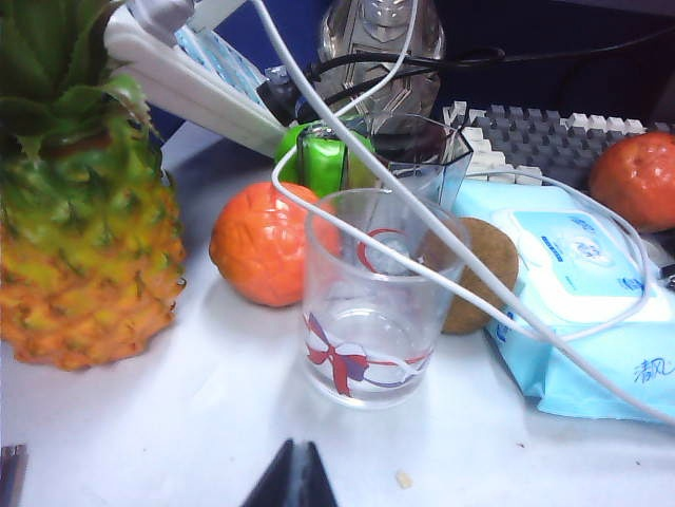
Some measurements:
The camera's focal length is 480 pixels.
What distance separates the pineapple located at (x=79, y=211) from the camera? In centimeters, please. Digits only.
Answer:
20
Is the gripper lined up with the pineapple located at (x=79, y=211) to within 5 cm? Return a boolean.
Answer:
False
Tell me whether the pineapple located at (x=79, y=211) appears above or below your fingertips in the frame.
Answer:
Above
